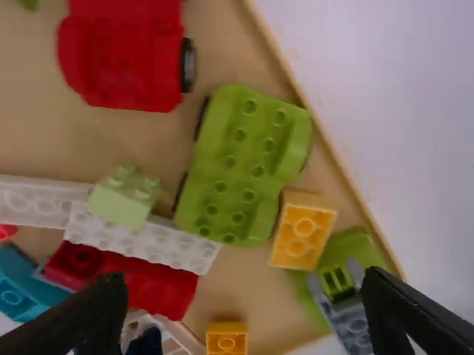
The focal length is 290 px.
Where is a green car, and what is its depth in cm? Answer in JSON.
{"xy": [238, 169], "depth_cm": 16.0}
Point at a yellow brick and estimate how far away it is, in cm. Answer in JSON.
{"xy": [302, 231], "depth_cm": 17.9}
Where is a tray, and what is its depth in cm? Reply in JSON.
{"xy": [260, 293], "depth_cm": 23.3}
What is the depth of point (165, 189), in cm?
19.2
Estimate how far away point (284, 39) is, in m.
0.155
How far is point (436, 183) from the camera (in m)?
0.191
